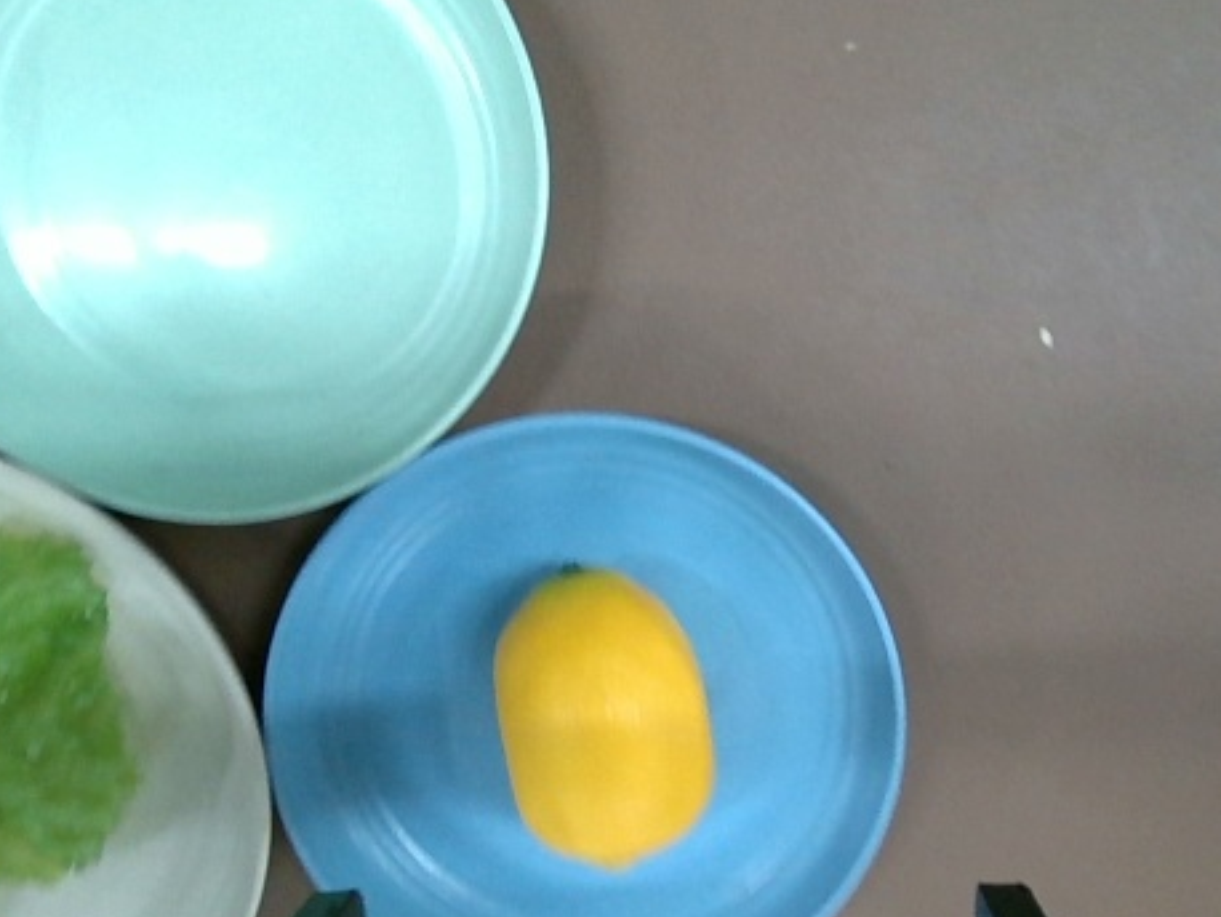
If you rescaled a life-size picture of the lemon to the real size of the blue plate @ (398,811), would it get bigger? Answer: Yes
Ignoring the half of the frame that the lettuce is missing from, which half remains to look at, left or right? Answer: Left
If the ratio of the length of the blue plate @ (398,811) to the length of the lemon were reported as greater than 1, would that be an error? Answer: No
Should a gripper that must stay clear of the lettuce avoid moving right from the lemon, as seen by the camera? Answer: No
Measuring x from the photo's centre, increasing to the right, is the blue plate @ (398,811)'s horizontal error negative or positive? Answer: Negative
